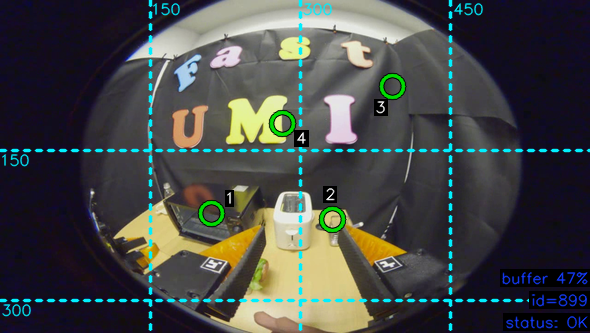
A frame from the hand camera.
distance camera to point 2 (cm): 53.7
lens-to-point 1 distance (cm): 37.7
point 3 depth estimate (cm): 62.4
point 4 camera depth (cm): 77.7
